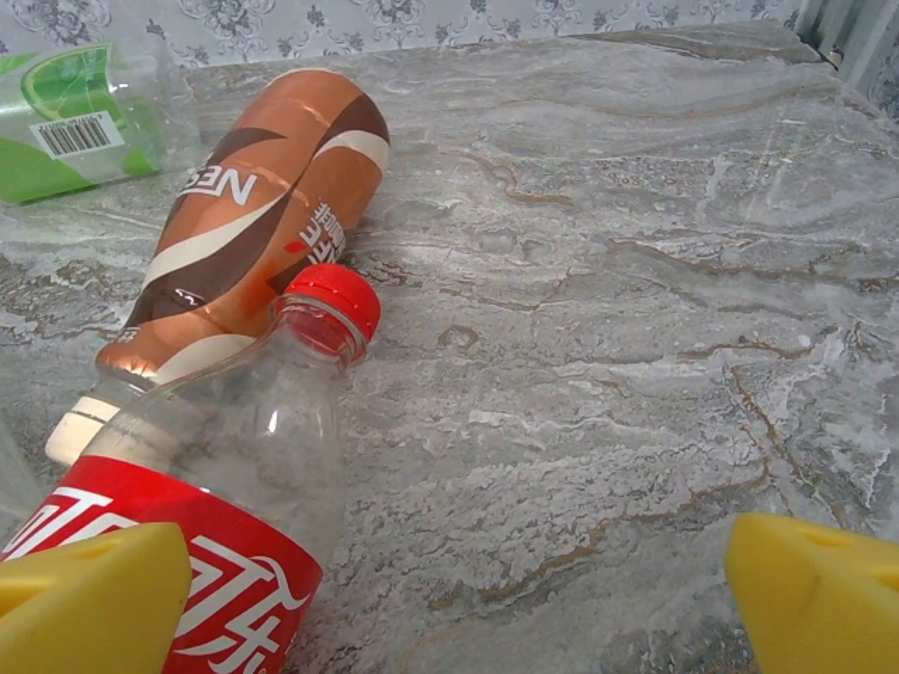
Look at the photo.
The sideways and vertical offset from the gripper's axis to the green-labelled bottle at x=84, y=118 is 17.0 cm left and 5.6 cm up.
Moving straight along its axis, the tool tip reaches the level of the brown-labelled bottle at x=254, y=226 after 11.1 cm.
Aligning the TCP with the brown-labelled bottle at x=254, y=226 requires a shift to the left.
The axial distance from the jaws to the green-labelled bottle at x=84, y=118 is 20.2 cm.
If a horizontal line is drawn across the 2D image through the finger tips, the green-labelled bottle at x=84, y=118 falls above it.
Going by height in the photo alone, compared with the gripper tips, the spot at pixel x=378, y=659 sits lower.
